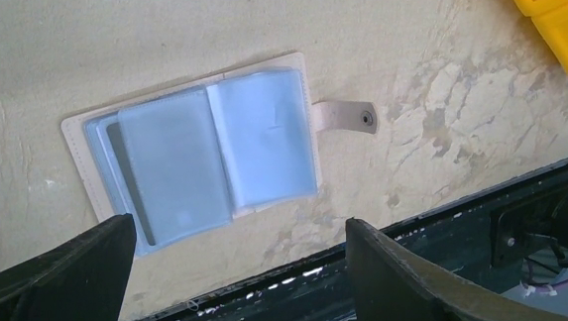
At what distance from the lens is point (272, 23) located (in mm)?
275

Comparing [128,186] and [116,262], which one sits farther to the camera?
[128,186]

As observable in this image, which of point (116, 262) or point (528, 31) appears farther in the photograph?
point (528, 31)

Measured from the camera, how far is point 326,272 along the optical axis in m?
0.37

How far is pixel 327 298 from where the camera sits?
1.231ft

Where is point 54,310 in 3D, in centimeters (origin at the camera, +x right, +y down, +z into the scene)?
(-4.8, 3.1, 8.6)

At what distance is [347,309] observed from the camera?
38.9 centimetres

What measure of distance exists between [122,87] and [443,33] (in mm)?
248

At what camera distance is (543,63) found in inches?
16.00

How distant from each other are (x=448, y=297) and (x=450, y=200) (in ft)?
1.17

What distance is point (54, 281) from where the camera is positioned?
0.09 m

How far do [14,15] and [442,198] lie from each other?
0.37m

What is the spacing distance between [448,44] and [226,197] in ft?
0.71

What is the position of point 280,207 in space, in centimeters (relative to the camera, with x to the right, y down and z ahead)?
(-0.4, 3.6, 32.6)

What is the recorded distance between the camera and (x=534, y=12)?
1.086ft

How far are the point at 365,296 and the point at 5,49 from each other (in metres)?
0.22

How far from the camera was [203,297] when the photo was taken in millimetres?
322

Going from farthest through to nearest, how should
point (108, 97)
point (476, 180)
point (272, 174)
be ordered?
point (476, 180) > point (272, 174) > point (108, 97)

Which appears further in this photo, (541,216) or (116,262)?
(541,216)

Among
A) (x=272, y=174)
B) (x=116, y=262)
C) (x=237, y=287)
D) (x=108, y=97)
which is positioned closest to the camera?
(x=116, y=262)

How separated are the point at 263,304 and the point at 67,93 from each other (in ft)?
0.72

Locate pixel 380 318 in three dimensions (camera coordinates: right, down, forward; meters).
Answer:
(0.024, 0.039, 0.107)

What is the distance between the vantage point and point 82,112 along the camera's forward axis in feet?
0.79
